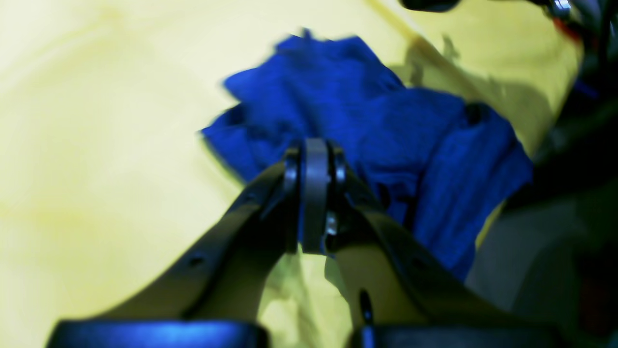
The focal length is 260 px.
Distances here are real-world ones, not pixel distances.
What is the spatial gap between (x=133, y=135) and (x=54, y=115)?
55 millimetres

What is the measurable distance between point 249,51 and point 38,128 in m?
0.172

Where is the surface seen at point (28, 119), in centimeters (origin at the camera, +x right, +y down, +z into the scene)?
(-20.7, -4.1, 18.5)

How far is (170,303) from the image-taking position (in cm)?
4.9

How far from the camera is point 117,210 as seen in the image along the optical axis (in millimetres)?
185

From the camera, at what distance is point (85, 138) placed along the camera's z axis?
19.1cm

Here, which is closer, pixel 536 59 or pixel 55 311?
pixel 55 311

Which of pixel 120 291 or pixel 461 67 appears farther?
pixel 461 67

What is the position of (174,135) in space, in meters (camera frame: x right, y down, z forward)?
(-0.111, -0.033, 0.208)

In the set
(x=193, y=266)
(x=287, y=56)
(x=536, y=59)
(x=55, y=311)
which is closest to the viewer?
(x=193, y=266)

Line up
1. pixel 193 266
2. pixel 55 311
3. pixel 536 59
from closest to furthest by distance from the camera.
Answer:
pixel 193 266 < pixel 55 311 < pixel 536 59

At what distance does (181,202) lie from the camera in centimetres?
19.7

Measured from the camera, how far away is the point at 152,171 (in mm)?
197

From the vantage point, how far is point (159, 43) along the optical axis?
22.4 centimetres

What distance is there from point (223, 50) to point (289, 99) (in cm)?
8.0

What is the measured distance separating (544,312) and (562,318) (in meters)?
0.110

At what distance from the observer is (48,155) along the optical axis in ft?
0.600

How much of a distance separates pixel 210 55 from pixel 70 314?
8.59 inches

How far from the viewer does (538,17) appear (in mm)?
390

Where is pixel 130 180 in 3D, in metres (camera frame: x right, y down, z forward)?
(-0.135, 0.003, 0.191)

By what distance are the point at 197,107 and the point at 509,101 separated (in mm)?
361

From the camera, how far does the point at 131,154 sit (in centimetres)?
19.6

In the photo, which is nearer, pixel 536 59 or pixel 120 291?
pixel 120 291
